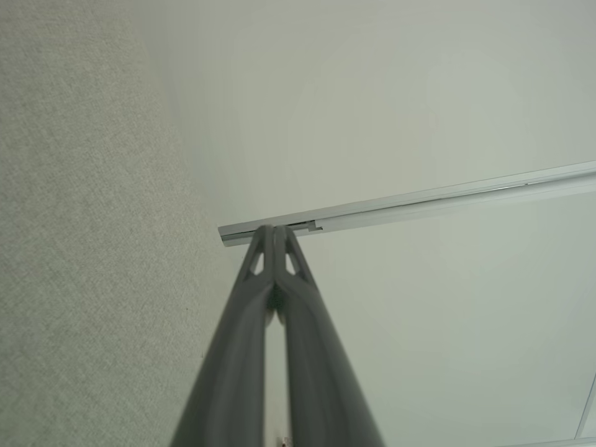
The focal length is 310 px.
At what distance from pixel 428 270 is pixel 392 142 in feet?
1.182

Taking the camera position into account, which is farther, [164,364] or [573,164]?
[573,164]

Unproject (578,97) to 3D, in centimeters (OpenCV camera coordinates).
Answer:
(56.8, -25.6, 61.5)

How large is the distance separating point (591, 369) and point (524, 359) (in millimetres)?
194

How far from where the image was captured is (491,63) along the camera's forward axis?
59.3 centimetres

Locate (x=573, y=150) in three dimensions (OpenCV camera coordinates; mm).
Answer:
(597, -158, 665)

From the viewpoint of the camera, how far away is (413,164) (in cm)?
69.1

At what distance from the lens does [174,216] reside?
1.017 ft

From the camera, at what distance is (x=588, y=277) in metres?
0.806

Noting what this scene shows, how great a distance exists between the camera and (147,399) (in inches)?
8.64

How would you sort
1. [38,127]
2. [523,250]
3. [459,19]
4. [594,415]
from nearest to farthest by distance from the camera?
1. [38,127]
2. [459,19]
3. [523,250]
4. [594,415]

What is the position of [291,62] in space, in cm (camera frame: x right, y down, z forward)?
(-1.2, -32.5, 60.2)

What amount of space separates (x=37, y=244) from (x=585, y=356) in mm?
1275

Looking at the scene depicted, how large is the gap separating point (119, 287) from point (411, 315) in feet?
2.752

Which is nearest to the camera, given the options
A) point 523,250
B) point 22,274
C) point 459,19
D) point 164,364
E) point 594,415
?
point 22,274

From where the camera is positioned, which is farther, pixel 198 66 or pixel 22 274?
pixel 198 66

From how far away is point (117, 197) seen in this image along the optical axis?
0.743 ft

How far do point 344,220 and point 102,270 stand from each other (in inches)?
24.20

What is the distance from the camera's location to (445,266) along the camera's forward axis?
31.87 inches

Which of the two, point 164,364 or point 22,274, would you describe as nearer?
point 22,274

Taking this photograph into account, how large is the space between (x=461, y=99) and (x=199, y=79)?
54.1cm

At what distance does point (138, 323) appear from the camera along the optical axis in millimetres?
224

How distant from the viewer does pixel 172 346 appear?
26.2cm
